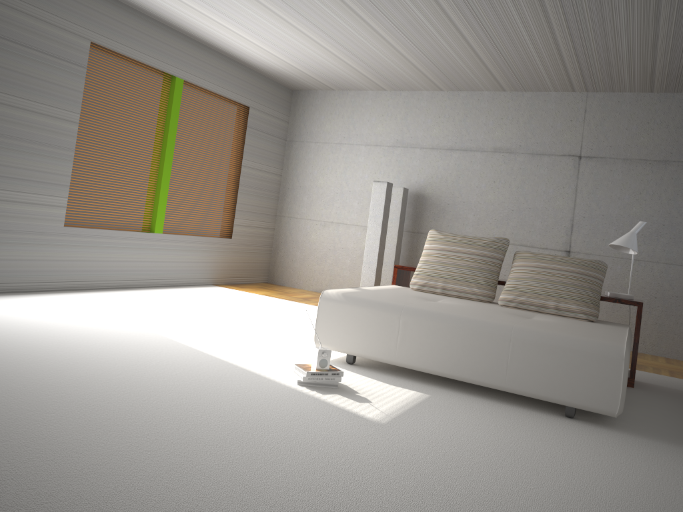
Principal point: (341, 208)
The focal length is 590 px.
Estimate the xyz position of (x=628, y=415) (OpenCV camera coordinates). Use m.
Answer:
(1.95, 1.40, 4.00)

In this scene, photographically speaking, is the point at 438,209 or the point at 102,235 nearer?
the point at 102,235

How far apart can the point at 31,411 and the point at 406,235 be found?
247 inches

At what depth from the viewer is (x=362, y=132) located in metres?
8.93

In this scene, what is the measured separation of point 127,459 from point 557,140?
6.73 meters

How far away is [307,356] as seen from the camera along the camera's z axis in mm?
4525

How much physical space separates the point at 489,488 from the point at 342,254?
21.2 feet

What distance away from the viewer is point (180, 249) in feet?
24.9

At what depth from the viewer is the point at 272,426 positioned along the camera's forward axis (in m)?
2.88

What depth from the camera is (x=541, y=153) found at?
772 cm

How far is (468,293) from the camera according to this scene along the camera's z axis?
5257 mm

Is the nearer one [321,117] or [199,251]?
[199,251]

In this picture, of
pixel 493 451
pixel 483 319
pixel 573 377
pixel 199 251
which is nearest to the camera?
pixel 493 451

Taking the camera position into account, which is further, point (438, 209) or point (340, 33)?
point (438, 209)

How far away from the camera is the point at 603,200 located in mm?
7336

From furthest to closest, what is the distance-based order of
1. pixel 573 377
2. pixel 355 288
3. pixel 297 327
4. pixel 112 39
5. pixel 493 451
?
pixel 112 39
pixel 297 327
pixel 355 288
pixel 573 377
pixel 493 451

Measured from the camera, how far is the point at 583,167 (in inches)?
294

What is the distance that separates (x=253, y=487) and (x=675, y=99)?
6.94 meters

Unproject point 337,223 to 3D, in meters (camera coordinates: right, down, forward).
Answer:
(-0.06, 0.23, 8.98)

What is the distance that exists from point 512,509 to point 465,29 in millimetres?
4688

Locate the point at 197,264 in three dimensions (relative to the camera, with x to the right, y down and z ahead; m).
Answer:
(-1.93, 0.75, 7.91)

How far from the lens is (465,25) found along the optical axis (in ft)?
19.0

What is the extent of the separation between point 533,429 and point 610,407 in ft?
1.80
